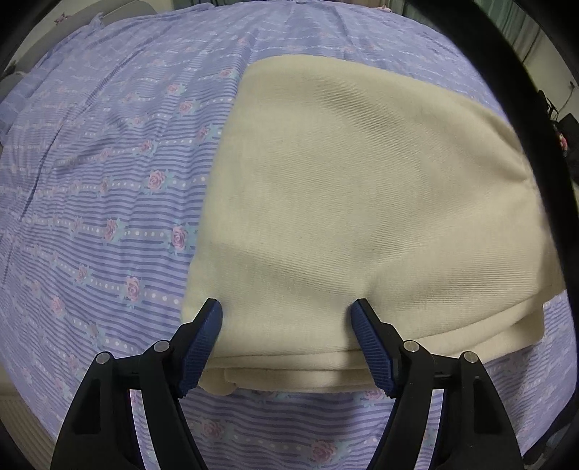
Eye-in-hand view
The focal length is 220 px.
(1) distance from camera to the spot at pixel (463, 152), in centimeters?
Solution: 12.3 centimeters
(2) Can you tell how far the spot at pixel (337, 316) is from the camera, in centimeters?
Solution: 10.9 centimeters
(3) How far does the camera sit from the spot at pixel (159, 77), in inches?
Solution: 9.7 inches
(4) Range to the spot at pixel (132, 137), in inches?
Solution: 7.3 inches
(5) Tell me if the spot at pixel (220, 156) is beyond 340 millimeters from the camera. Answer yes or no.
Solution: No
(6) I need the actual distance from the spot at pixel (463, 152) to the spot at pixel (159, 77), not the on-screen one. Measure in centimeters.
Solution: 42.6 centimeters
